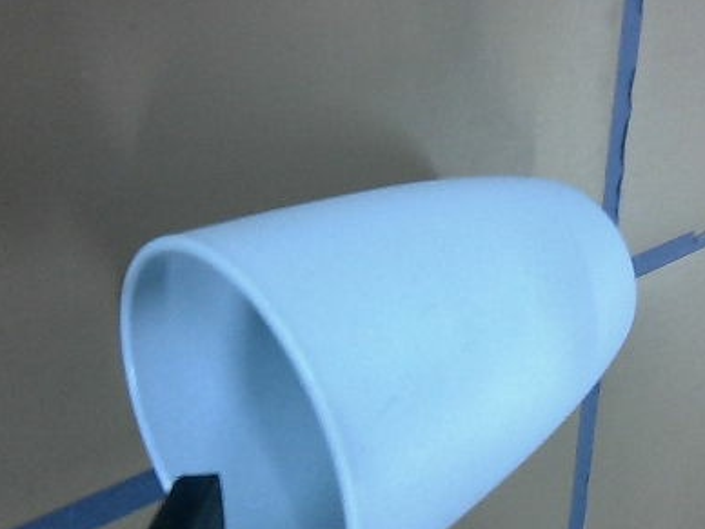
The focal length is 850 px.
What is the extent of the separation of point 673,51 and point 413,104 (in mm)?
111

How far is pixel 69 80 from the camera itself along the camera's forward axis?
17.0 centimetres

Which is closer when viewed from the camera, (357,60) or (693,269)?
(357,60)

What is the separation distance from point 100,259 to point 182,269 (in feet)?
0.061

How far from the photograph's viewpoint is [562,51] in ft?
0.807

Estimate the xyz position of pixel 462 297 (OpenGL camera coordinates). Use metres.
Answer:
(0.021, -0.006, -0.163)

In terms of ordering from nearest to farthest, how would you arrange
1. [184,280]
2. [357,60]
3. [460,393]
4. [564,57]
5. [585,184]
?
[460,393]
[184,280]
[357,60]
[564,57]
[585,184]

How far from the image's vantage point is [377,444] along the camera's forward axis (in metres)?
0.143

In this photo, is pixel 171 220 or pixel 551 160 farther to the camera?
pixel 551 160

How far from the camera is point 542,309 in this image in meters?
0.176

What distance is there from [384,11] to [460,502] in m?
0.116

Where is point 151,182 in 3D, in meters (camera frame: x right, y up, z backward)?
(-0.043, 0.017, -0.186)

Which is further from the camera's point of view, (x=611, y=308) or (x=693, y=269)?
(x=693, y=269)

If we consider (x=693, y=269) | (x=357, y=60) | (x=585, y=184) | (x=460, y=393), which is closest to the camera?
(x=460, y=393)

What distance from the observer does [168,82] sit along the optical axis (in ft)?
0.594

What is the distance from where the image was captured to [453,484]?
160 millimetres

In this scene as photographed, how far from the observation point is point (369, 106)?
213mm

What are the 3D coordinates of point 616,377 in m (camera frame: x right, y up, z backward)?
(0.102, -0.044, -0.323)

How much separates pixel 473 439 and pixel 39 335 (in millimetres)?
93

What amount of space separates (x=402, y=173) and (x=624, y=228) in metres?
0.107

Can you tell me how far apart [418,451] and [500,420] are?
0.024m

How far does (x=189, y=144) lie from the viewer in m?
0.188

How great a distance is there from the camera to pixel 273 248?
153 mm
